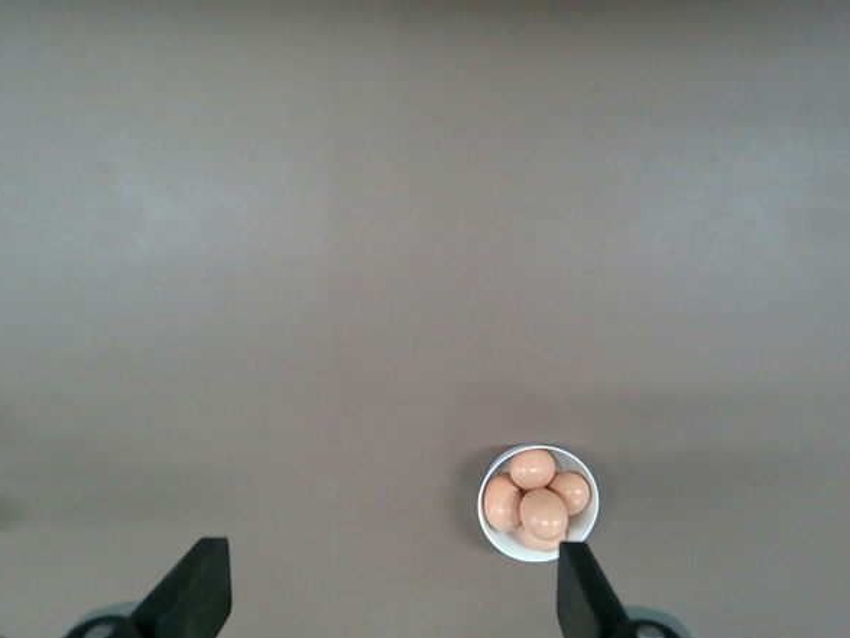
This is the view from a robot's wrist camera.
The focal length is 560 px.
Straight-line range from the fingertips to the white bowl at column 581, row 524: 0.431 metres.
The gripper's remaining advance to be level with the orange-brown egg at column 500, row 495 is 0.368 metres.
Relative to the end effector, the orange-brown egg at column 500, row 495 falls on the right.
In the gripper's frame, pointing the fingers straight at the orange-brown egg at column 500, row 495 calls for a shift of 0.078 metres right and 0.126 metres down.
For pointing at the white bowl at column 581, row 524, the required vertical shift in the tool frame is down.
